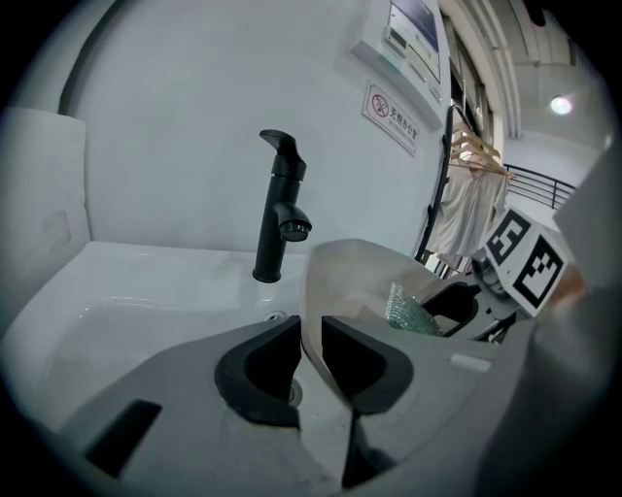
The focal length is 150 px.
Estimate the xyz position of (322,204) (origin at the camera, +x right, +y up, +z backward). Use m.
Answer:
(0.025, 0.093, -0.324)

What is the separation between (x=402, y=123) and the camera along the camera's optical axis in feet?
1.070

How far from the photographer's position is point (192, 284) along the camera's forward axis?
6.52 inches

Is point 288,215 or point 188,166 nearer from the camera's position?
point 288,215

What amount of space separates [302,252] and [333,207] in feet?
0.430

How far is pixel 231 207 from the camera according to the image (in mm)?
250

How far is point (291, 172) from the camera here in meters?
0.163

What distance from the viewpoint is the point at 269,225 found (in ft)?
0.615

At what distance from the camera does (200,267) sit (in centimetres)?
19.6

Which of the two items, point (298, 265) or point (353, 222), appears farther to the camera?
point (353, 222)

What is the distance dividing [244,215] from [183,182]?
0.425 feet

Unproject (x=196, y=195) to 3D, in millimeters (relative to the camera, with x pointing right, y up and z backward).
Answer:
(-205, 90, -217)

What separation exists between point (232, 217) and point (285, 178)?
0.501ft

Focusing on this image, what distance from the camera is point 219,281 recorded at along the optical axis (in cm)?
18.8

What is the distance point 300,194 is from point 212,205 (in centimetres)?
17.4

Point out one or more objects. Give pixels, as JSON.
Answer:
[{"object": "round beige pan", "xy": [361, 282]}]

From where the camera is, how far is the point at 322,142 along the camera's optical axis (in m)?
0.272

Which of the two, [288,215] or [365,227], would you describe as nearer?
[288,215]
